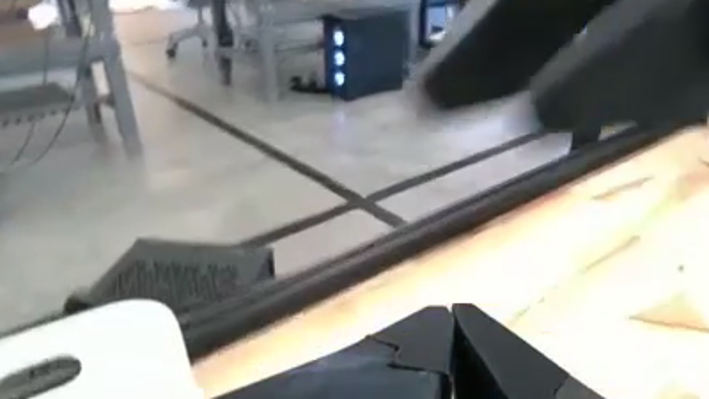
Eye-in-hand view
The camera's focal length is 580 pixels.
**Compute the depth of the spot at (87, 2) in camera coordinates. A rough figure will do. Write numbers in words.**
two thousand seven hundred eleven millimetres

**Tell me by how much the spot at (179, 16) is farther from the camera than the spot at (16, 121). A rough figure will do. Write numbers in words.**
one thousand seven hundred ninety-five millimetres

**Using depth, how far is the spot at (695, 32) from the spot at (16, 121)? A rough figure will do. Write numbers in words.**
three thousand one hundred fifty-eight millimetres

